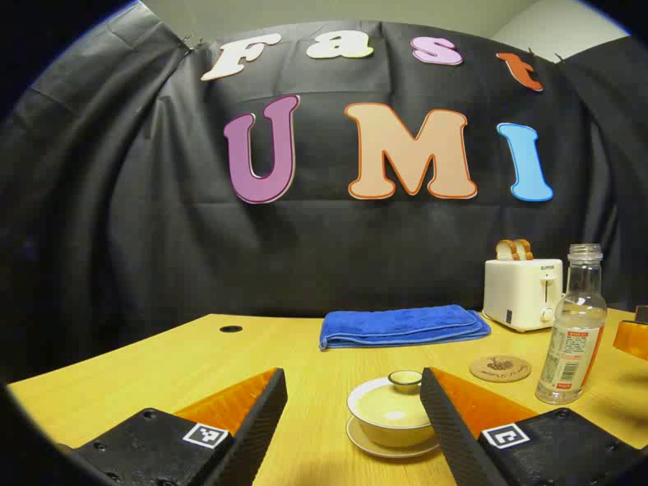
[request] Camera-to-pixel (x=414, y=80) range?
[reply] 617 millimeters
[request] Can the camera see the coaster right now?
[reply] yes
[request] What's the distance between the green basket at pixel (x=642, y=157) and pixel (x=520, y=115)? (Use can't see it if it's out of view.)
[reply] can't see it
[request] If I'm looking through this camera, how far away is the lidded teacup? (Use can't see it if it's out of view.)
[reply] 143 millimeters
